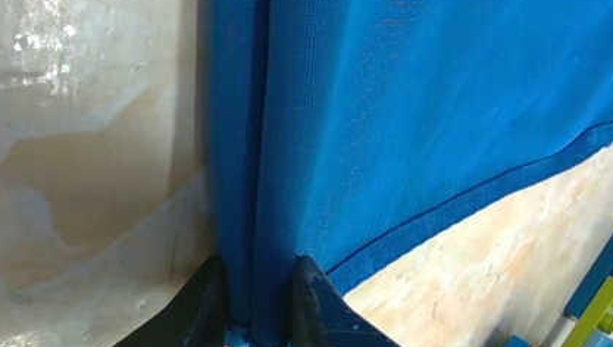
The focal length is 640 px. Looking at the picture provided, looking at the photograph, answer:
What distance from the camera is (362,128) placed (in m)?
0.165

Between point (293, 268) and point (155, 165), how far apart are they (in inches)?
1.60

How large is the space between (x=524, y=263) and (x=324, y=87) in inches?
8.19

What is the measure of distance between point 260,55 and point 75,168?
0.042 m

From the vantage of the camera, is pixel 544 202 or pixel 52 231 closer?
pixel 52 231

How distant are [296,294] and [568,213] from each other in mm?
230

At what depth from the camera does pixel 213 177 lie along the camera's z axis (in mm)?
134

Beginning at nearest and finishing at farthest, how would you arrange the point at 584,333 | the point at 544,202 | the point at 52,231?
the point at 52,231 < the point at 544,202 < the point at 584,333

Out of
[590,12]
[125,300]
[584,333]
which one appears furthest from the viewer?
[584,333]

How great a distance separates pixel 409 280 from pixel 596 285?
21.8 centimetres

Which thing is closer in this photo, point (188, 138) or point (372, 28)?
point (188, 138)

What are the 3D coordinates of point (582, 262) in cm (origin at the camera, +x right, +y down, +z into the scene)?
(16.0, 5.2, 38.1)

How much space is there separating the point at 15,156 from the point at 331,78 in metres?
0.066

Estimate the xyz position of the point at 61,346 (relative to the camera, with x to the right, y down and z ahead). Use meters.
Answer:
(-0.051, 0.036, 0.126)

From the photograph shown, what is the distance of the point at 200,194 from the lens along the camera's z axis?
0.136 meters

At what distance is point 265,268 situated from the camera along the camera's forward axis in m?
0.142

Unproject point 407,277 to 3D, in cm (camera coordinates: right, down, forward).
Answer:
(3.5, 3.6, 22.6)

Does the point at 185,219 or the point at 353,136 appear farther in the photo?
the point at 353,136

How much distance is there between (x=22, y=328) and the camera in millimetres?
117

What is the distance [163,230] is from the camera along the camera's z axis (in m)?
0.133

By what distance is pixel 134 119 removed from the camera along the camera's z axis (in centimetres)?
11.6

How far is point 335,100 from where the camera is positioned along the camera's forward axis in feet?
0.479

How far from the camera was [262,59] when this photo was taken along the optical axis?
125mm
